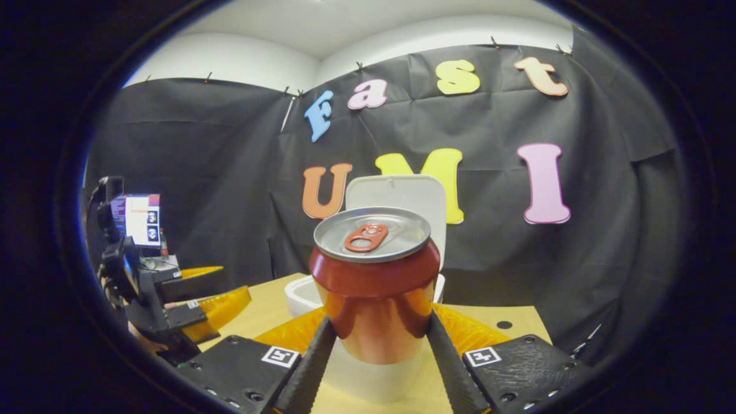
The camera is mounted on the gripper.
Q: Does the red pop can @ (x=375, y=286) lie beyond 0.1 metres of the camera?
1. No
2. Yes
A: 1
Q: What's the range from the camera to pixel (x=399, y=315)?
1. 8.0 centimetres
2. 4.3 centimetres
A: 1
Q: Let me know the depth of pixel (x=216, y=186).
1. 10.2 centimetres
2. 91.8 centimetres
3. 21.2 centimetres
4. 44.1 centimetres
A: 2
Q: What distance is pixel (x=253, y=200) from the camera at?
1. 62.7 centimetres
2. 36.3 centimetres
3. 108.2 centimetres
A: 3
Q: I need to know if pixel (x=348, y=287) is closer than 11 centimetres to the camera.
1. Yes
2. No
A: 1
